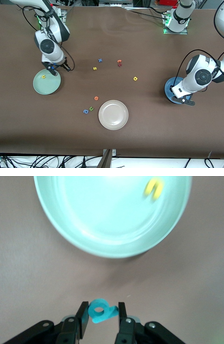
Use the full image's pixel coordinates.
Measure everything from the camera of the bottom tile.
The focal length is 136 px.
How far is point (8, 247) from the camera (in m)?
0.188
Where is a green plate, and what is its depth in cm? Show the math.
Location: (104, 228)
Edge pixels: (47, 217), (180, 217)
Span in pixels = 180 - 47 = 133 px
Real span: about 17.7 cm
Depth = focal length * real span / span in pixels = 136 * 17.7 / 133 = 18.1 cm
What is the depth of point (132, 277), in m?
0.224
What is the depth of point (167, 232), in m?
0.191
